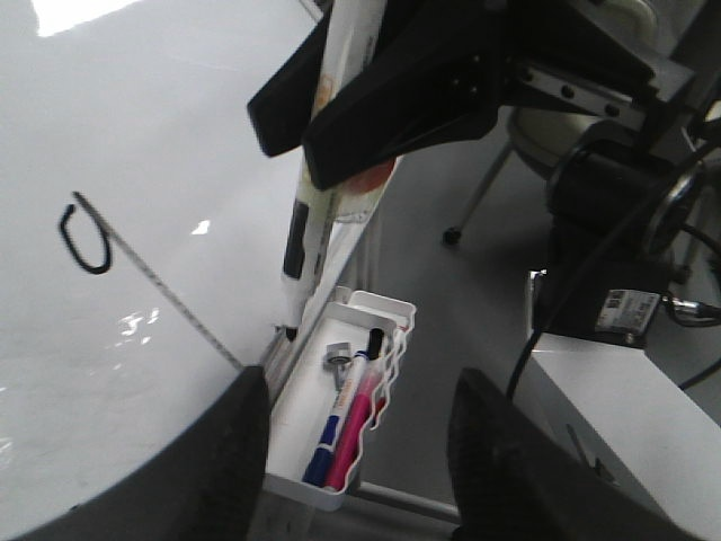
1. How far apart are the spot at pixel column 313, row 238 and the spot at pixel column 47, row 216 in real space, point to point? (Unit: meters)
Estimated: 0.153 meters.
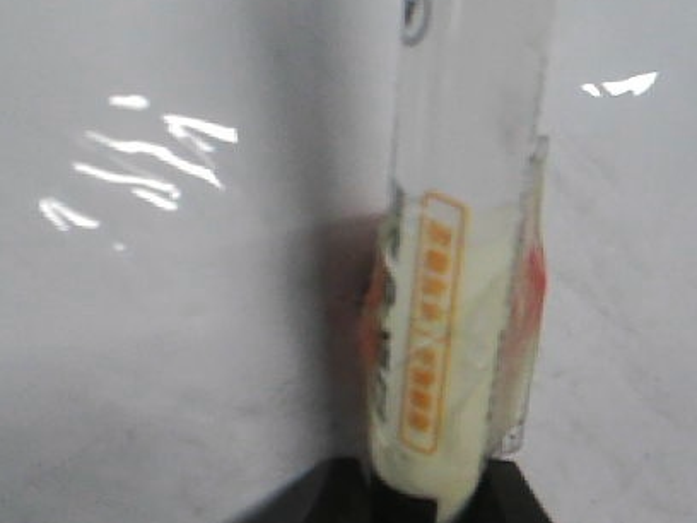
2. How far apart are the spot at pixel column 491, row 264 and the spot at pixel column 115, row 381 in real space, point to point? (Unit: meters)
Estimated: 0.051 meters.
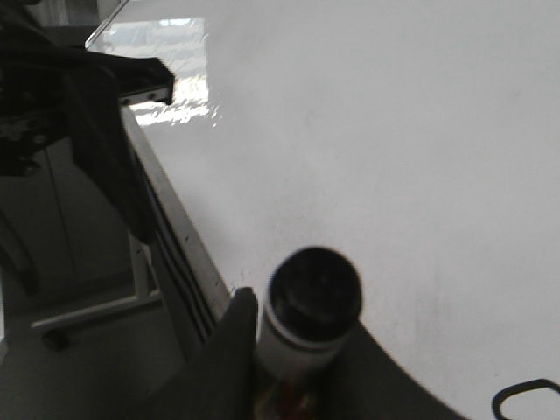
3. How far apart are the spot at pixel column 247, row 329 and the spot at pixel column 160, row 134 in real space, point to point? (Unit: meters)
Estimated: 0.437 meters.
